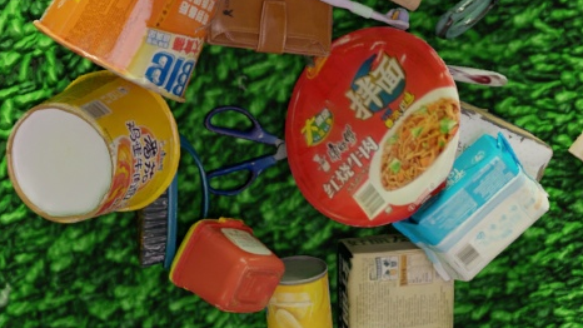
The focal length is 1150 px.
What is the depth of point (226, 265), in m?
1.088
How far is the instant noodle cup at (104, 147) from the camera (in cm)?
104.9
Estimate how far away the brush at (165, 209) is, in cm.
113.4
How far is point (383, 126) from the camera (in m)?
1.078
